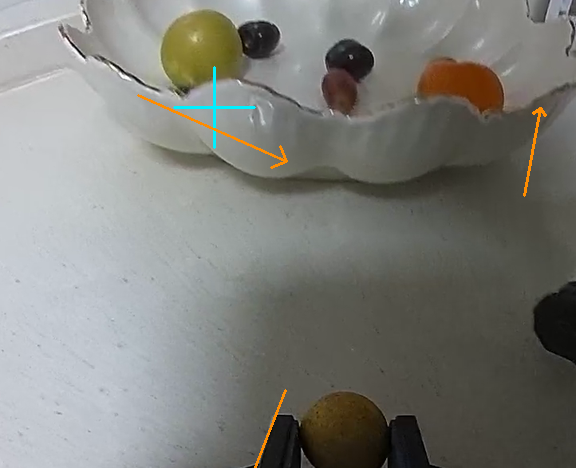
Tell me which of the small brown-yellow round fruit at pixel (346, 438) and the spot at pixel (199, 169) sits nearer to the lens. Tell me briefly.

The small brown-yellow round fruit at pixel (346, 438) is closest.

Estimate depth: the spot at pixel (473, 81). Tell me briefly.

Looks like 0.225 m.

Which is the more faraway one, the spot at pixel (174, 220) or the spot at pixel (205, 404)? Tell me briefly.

the spot at pixel (174, 220)

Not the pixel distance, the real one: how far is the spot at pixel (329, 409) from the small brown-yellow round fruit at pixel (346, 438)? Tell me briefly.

It comes to 0.008 m.

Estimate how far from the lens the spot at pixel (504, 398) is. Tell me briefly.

Around 0.145 m.

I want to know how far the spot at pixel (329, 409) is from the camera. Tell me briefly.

The spot at pixel (329, 409) sits about 0.109 m away.

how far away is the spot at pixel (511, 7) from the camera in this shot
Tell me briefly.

The camera is 0.284 m from the spot at pixel (511, 7).

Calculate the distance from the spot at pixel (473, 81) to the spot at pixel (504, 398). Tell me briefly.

roughly 0.157 m

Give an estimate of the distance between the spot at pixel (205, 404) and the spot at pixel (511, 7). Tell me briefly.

It's about 0.305 m.

